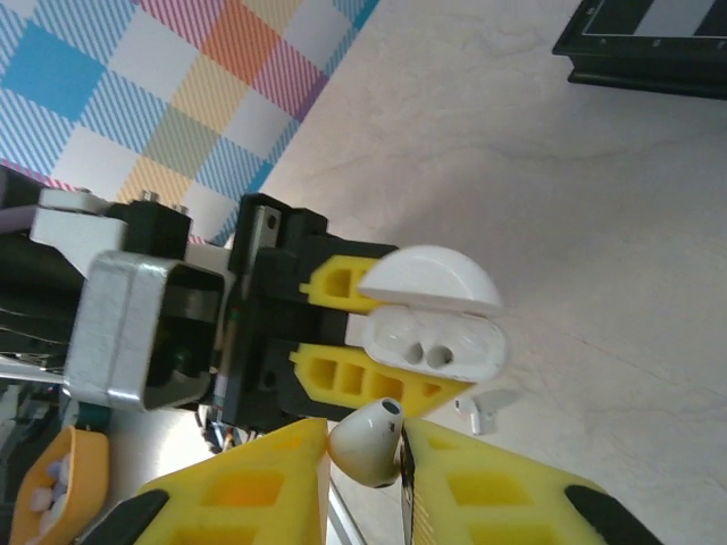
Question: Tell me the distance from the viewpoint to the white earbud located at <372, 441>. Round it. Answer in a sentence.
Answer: The white earbud located at <372, 441> sits 8 centimetres from the camera.

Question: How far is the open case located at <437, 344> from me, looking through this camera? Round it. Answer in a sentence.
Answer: Seen from the camera, the open case located at <437, 344> lies at a depth of 14 centimetres.

